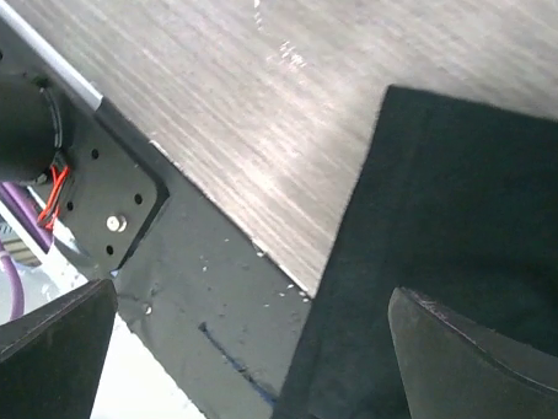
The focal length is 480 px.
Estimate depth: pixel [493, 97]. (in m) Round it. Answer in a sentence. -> In this image, the depth of pixel [493, 97] is roughly 0.19 meters.
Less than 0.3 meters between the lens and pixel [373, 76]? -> yes
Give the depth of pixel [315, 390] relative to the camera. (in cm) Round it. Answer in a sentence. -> Along the camera's viewing axis, pixel [315, 390] is 23 centimeters out.
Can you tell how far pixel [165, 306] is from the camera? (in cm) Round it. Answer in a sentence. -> From the viewpoint of this photo, pixel [165, 306] is 27 centimeters away.
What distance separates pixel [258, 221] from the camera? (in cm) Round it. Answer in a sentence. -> Pixel [258, 221] lies at roughly 24 centimeters from the camera.
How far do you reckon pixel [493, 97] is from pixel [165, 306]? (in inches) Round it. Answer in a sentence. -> Pixel [165, 306] lies at a distance from pixel [493, 97] of about 8 inches.
